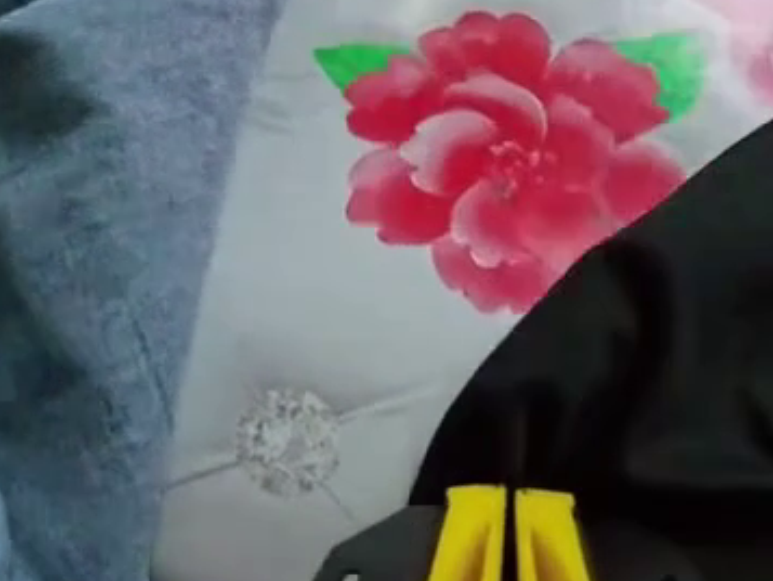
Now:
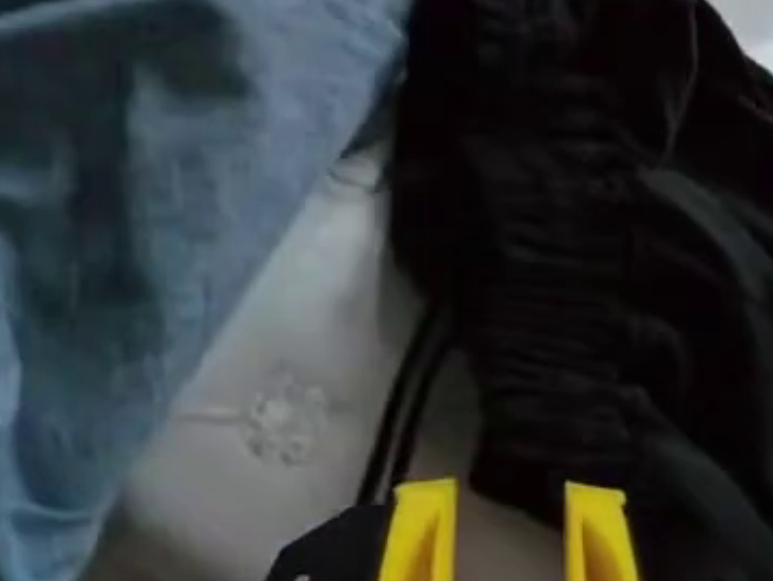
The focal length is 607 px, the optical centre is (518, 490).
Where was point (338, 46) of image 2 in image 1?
[179, 11]
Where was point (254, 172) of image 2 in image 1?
[139, 190]
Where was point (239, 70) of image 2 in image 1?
[72, 89]
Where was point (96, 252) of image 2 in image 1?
[15, 350]
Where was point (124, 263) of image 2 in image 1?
[45, 349]
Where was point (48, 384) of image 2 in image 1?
[34, 501]
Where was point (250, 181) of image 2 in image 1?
[138, 201]
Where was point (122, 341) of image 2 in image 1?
[79, 429]
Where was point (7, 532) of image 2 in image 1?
out of view
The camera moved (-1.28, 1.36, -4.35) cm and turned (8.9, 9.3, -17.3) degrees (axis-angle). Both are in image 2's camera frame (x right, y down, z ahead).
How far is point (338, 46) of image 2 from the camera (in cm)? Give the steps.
Same point in image 1: (179, 11)
Lens distortion: too large to triangulate
Estimated depth ≈ 18.3 cm
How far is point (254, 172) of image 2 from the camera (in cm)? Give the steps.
Same point in image 1: (139, 190)
Lens distortion: too large to triangulate
Estimated depth ≈ 18.3 cm
